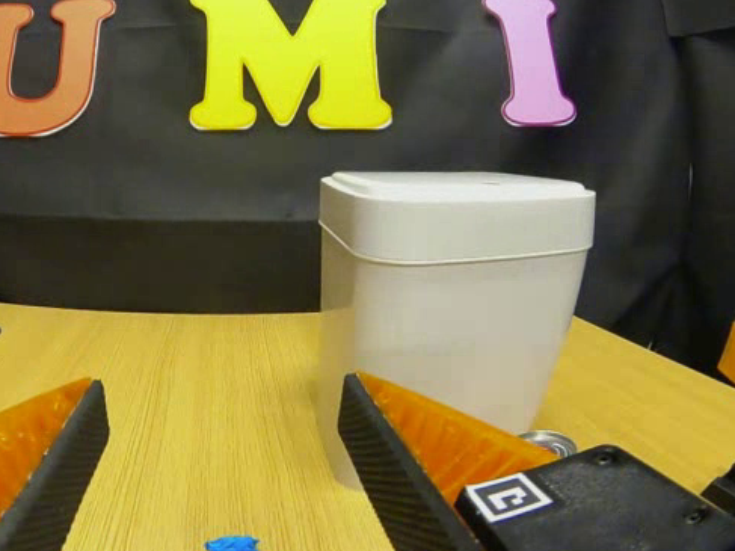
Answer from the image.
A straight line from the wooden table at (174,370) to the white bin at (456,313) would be 37.2 centimeters long.
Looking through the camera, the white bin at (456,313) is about 31.2 centimeters away.
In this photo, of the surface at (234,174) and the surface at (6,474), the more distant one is the surface at (234,174).
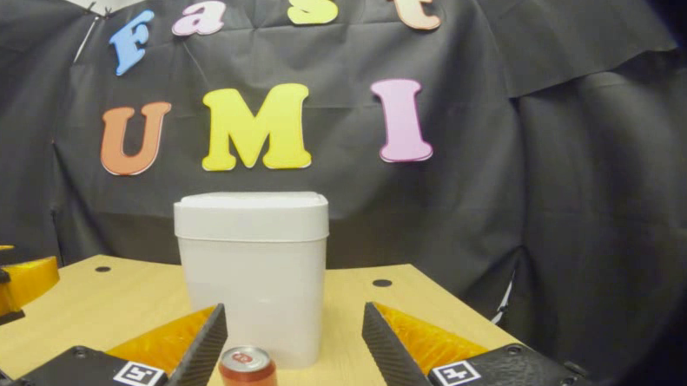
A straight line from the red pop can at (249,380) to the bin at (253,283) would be 13.6 centimeters long.
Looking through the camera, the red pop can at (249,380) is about 20.9 centimeters away.
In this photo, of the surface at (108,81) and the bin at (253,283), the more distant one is the surface at (108,81).
